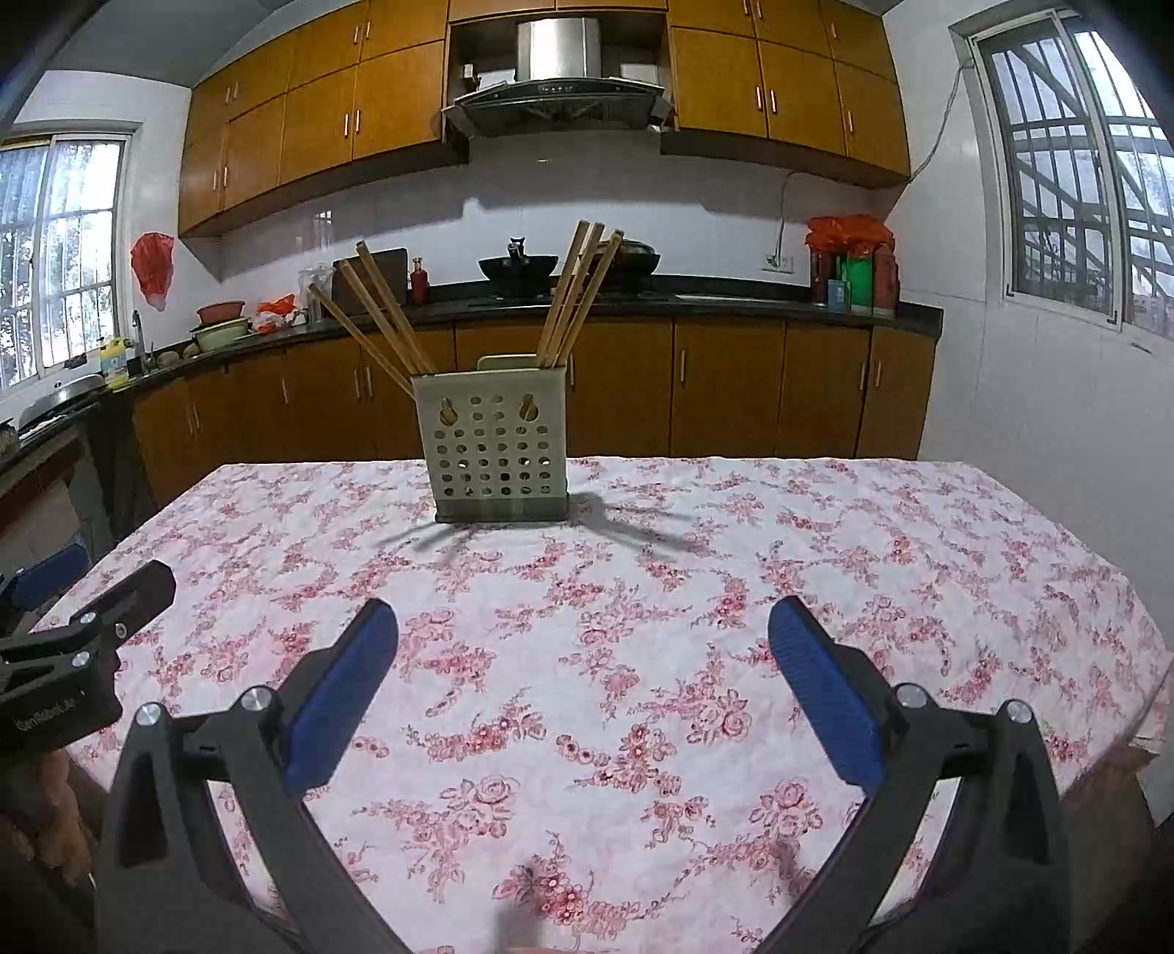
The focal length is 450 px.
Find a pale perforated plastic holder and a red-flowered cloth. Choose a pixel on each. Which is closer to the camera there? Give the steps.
Pale perforated plastic holder: at (495, 422), depth ≈ 37.9 cm
Red-flowered cloth: at (585, 756), depth ≈ 19.9 cm
Comparison: 19.9 < 37.9
Closer: red-flowered cloth
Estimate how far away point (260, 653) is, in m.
0.243
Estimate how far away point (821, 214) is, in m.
1.714
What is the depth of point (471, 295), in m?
1.949
